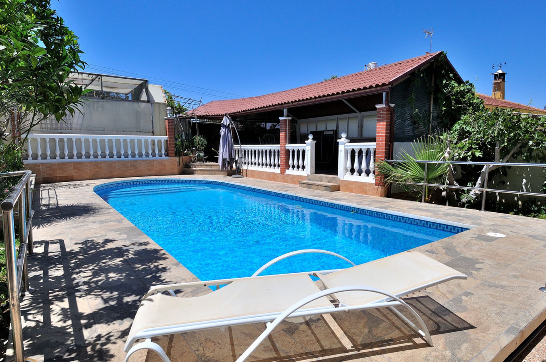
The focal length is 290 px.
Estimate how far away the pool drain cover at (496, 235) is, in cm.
475.0
